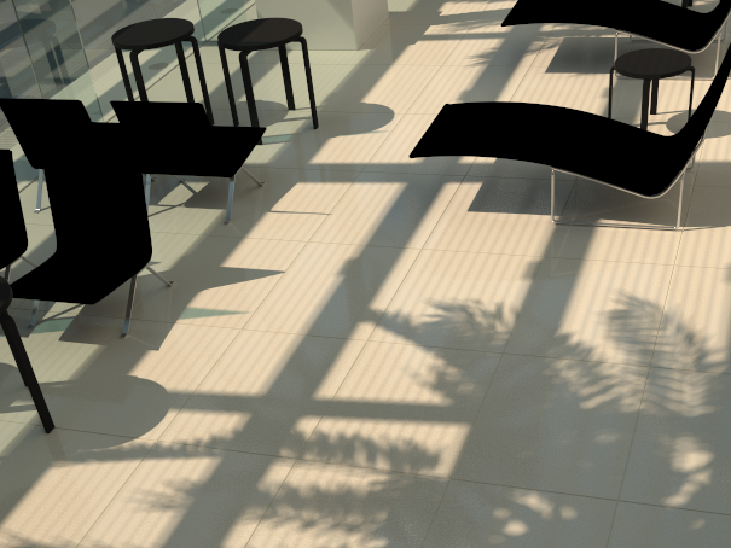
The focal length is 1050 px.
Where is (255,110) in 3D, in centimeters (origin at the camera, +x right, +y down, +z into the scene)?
(-88, -127, 896)

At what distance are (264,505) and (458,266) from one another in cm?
247

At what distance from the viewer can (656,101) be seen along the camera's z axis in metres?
8.70

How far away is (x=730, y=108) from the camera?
8702 mm

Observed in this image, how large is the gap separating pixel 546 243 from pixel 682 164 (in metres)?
0.95

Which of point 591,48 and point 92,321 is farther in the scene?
point 591,48

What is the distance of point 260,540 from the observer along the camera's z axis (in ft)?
16.0

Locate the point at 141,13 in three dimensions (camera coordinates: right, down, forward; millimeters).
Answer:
(-2038, -2309, 10462)

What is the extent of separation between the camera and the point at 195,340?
652 centimetres

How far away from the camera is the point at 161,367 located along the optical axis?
6.30 m

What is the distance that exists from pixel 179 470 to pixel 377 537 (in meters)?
1.21

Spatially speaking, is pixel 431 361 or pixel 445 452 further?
pixel 431 361

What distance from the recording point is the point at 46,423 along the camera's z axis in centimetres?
580

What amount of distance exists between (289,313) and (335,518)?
1.99 metres

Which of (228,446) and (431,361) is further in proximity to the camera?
(431,361)

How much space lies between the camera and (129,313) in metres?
6.70

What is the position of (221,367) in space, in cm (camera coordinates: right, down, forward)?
(-84, 54, 622)

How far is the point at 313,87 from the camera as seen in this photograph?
33.3ft

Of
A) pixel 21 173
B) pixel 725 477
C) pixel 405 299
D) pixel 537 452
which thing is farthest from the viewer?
pixel 21 173

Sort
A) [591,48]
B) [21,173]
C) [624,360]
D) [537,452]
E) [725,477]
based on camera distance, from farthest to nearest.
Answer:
[591,48], [21,173], [624,360], [537,452], [725,477]

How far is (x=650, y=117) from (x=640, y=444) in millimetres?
4163

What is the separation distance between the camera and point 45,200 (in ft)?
28.2

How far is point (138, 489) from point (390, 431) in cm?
134
